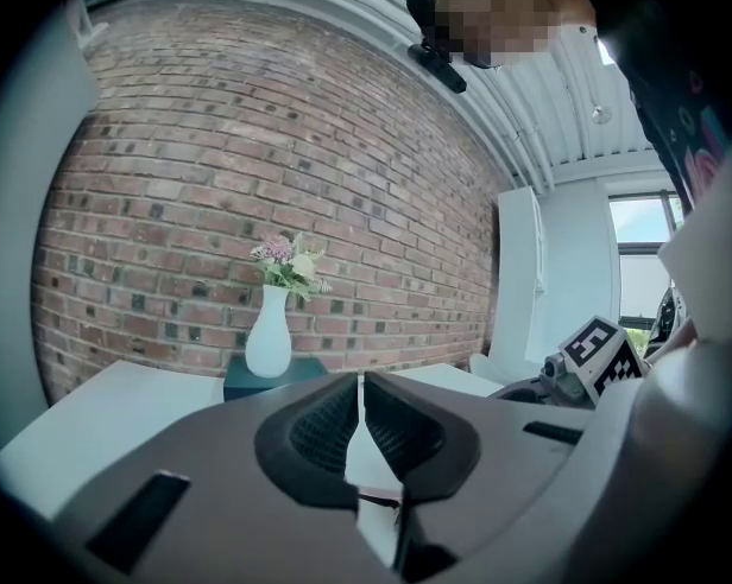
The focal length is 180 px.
Question: is the surface at (252, 336) closer than 760 mm to the camera
(yes/no)
Answer: yes

Question: Compare the depth of the vase and the surface at (380, 417). Which is farther?
Answer: the vase

Question: Is there a brick wall in this image? (yes/no)
Answer: yes

Question: Roughly how far is the surface at (523, 302) from the surface at (279, 186) in the actual scene?
Answer: 1432 mm

